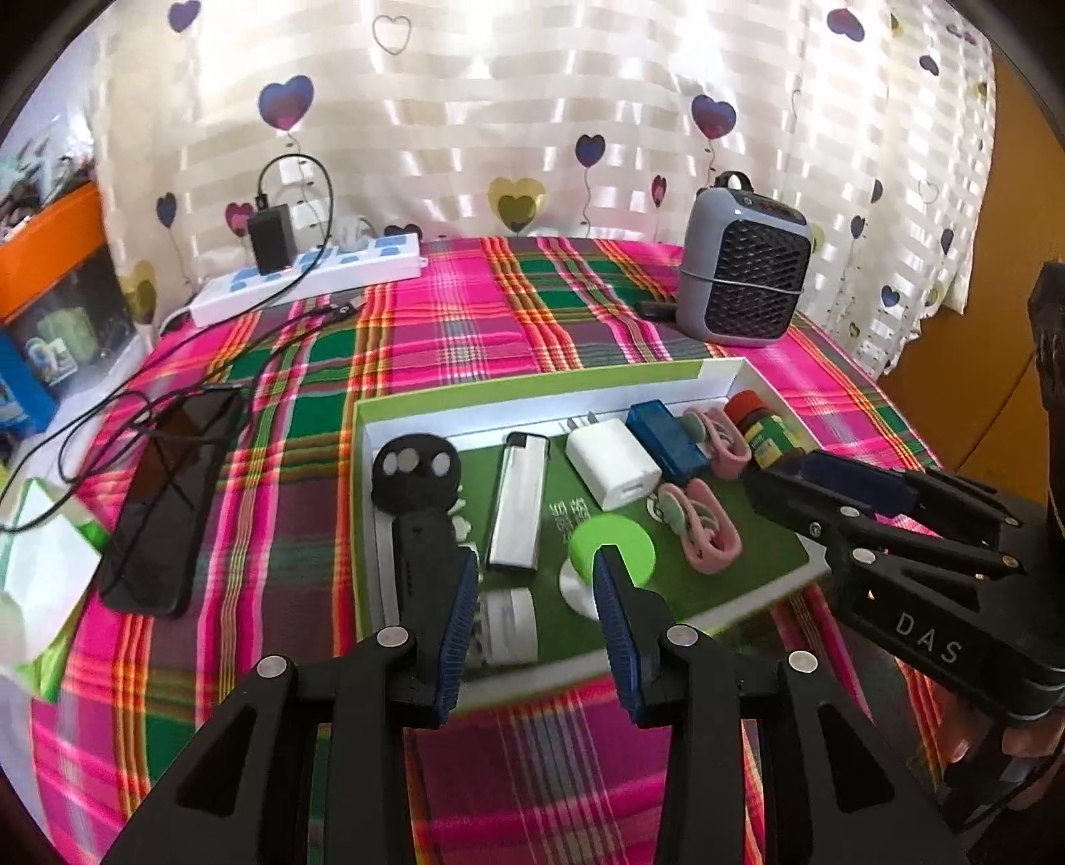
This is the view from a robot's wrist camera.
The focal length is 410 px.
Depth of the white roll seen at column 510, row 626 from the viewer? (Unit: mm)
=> 129mm
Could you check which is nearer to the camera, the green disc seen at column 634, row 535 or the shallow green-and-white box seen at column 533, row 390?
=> the green disc
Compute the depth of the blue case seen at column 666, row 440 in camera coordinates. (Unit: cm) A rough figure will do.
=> 21cm
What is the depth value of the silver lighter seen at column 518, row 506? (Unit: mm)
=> 182mm
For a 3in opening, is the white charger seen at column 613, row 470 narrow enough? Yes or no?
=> yes
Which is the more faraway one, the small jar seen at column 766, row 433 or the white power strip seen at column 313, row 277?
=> the white power strip
